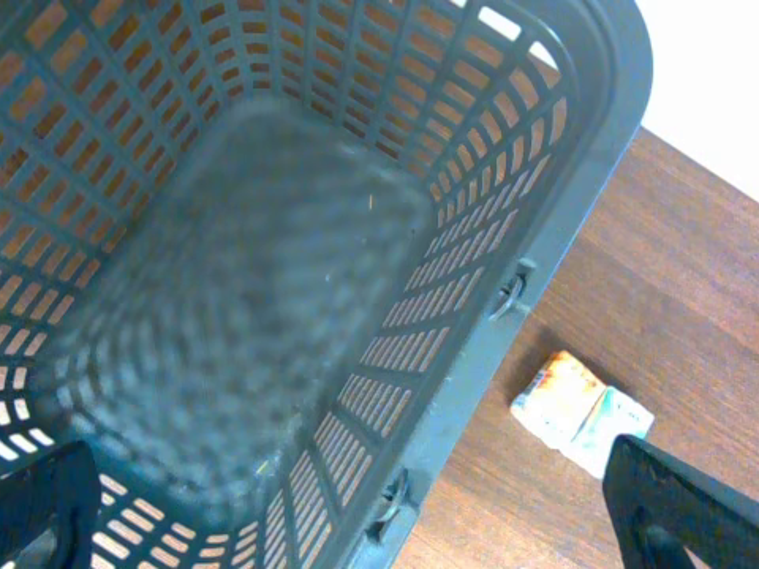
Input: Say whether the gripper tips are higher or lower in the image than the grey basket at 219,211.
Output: In the image, the gripper tips appear lower than the grey basket at 219,211.
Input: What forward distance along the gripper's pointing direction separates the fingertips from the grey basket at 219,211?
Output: Close to 15.4 inches.
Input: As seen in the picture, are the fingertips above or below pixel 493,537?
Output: The fingertips appear above pixel 493,537 in the picture.
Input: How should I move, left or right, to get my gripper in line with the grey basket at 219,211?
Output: I'm going with left.
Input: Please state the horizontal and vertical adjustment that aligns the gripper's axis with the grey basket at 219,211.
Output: Move 5.1 inches left and 3.0 inches down.
